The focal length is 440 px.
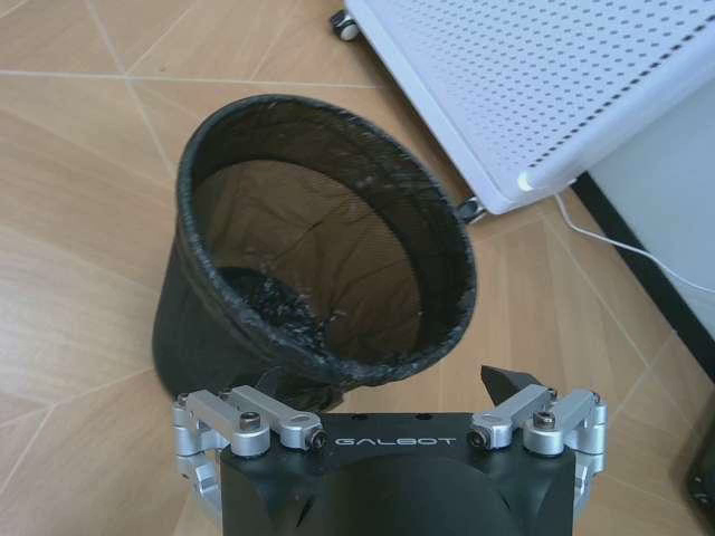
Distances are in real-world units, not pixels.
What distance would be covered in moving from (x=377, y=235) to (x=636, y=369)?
2.590ft

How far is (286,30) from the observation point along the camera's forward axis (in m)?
0.868

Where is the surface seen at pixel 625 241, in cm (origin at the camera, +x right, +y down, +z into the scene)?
(69.0, -8.0, 113.8)

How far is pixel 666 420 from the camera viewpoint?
0.891 m

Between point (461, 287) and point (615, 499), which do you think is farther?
point (615, 499)

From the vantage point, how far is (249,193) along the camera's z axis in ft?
1.364

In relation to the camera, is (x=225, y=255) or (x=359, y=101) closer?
(x=225, y=255)

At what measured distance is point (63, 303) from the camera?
43.2 centimetres

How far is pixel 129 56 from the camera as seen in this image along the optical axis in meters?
0.627

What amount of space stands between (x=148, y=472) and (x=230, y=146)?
0.303 m

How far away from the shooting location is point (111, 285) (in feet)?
1.520

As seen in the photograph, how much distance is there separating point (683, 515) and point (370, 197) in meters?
0.825

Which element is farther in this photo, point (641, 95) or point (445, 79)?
point (445, 79)

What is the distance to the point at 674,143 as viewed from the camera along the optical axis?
102.1cm

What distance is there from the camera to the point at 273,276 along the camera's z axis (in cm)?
53.6

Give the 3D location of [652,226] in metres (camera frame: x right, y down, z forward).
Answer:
(0.732, -0.116, 1.091)

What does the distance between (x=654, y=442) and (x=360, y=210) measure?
0.787m
